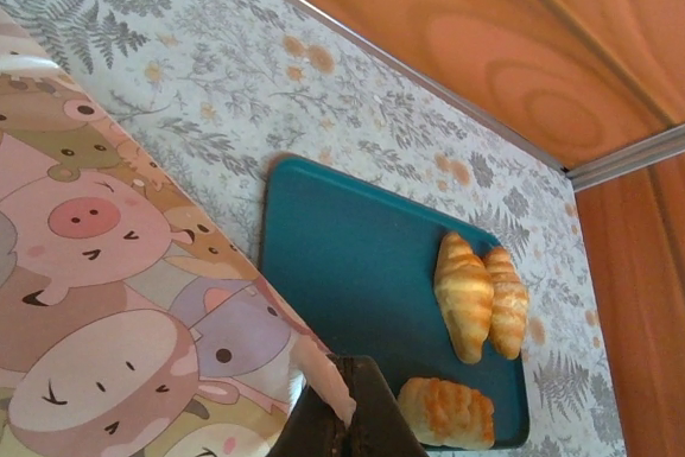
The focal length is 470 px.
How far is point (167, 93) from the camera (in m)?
0.42
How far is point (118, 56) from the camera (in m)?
0.40
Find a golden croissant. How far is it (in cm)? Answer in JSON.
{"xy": [446, 413], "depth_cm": 43.2}
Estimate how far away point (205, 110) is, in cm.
43.8
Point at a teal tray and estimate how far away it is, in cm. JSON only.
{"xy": [349, 248], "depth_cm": 48.7}
